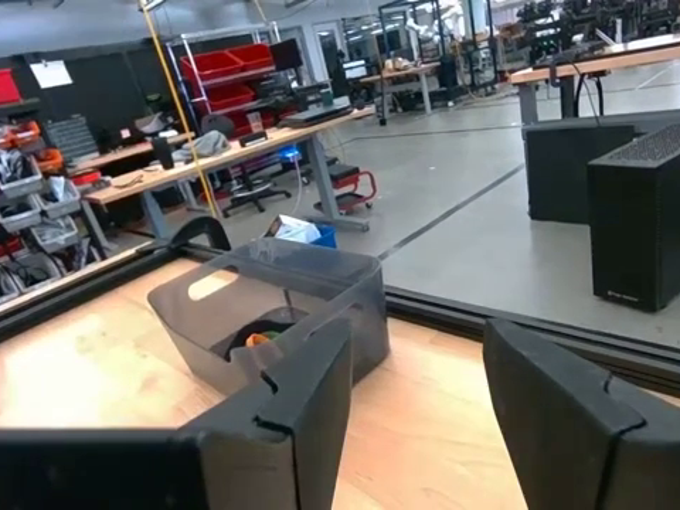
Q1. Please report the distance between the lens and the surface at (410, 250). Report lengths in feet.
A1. 8.7 feet

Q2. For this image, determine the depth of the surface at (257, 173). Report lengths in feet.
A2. 15.2 feet

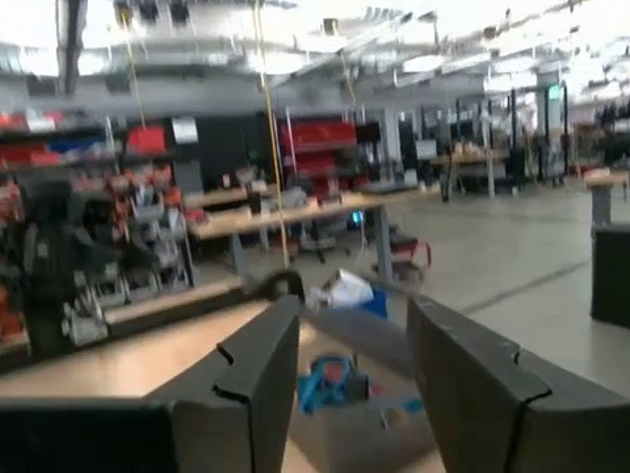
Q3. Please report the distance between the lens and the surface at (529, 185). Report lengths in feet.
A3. 19.6 feet

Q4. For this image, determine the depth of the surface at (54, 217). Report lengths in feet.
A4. 1.9 feet

